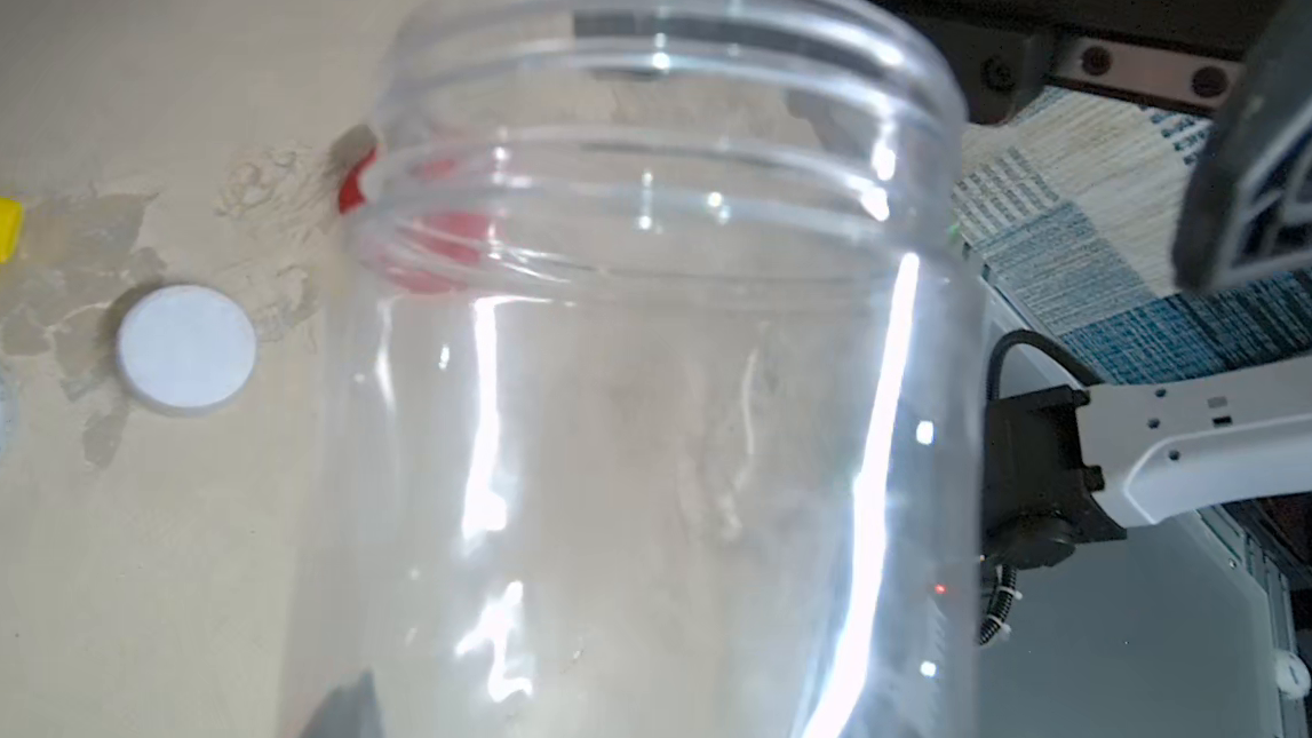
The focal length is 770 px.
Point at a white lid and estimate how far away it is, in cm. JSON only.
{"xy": [182, 333], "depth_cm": 32.9}
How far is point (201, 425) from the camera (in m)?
0.329
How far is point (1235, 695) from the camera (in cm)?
68.4
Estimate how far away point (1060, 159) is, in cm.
65.6
